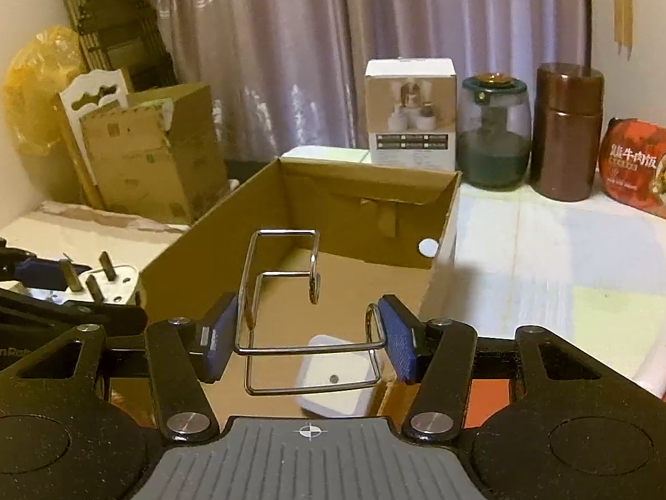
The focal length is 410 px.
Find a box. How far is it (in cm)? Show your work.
Pixel: (410, 96)
Opposite edges: (366, 114), (456, 114)
Apparent size = 456 − 366 = 90 px
Real size ≈ 13.1 cm
Distance = focal length × real size / apparent size = 410 × 13.1 / 90 = 59.7 cm
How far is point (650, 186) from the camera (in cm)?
46.2
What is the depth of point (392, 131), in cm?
59.7
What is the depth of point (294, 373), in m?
0.359
